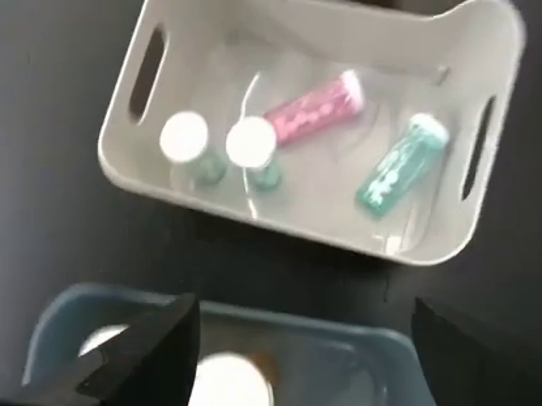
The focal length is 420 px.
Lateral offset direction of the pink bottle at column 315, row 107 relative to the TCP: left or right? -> right
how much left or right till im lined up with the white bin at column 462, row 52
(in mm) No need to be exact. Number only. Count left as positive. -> -99
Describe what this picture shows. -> Seen from above, a pale plastic bin holding small pink and teal containers with white lids sits on a dark surface, with a blue-grey bin holding more white-topped items below it and dark gripper fingers at the bottom edge.
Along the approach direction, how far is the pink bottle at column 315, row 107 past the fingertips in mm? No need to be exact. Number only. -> 187
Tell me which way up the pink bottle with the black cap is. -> Its cap is white; it's lying on its side.
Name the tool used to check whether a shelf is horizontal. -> A spirit level.
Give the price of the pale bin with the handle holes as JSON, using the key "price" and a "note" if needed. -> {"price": null, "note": "can't tell from the photo"}
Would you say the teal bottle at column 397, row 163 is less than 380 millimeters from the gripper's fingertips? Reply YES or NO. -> YES
